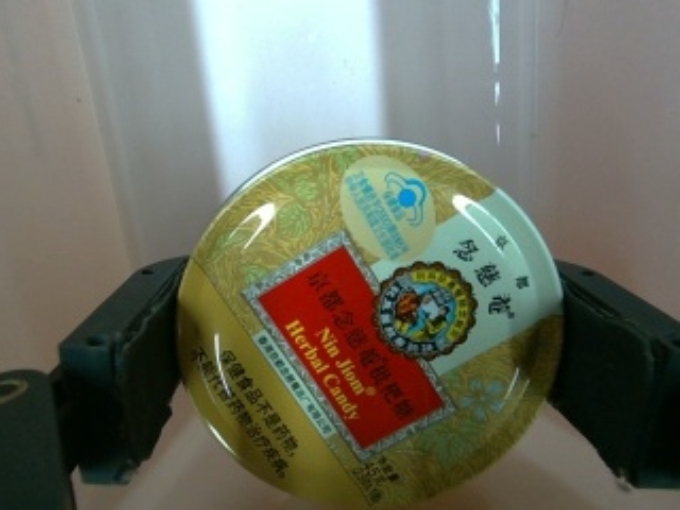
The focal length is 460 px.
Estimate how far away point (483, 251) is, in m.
0.066
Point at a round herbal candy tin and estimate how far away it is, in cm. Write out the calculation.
Location: (372, 324)
Endpoints: (179, 324), (559, 324)
Span in the image = 559 - 179 = 380 px
True span ≈ 5.9 cm
Depth = focal length * true span / span in the image = 460 * 5.9 / 380 = 7.1 cm
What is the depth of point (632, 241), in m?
0.168
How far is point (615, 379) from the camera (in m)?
0.063
